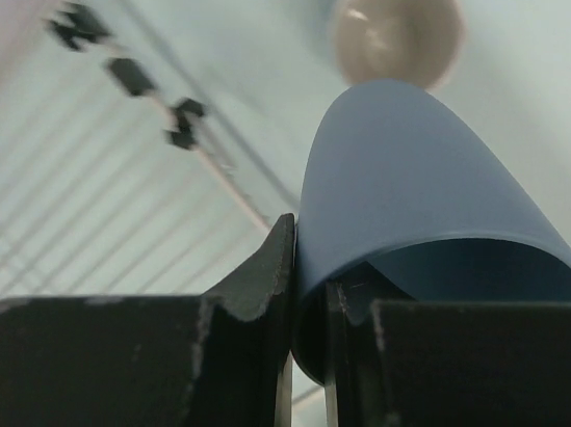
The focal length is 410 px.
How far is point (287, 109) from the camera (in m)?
0.371
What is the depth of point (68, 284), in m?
0.469
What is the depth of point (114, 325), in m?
0.033
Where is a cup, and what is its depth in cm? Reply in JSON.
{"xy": [398, 24], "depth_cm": 33.0}
